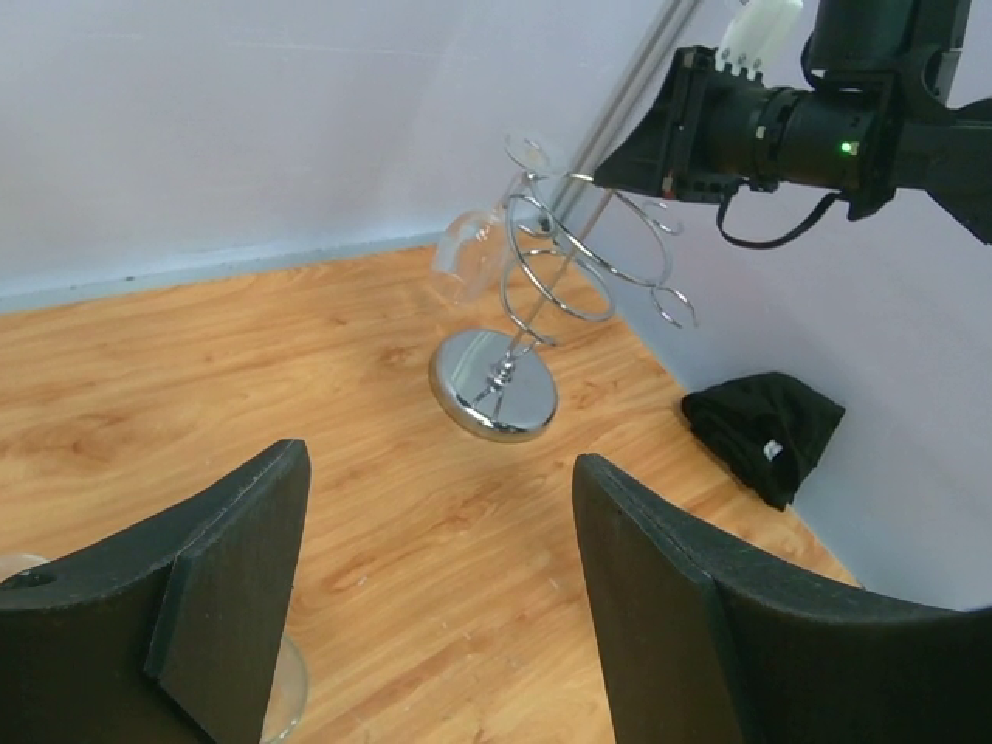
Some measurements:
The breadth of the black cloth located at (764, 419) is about 5.9 inches.
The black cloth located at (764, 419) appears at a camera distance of 30.1 inches.
